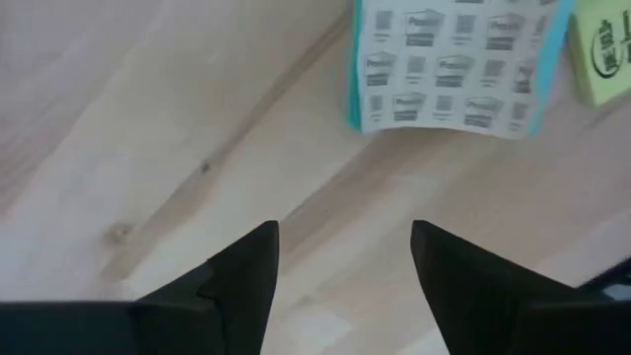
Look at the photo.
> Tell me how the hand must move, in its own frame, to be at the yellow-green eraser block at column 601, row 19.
Right by 9.9 cm; up by 7.2 cm; forward by 4.0 cm
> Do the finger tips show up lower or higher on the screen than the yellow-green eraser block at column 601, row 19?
Lower
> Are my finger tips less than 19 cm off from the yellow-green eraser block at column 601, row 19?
Yes
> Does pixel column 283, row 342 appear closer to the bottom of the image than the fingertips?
Yes
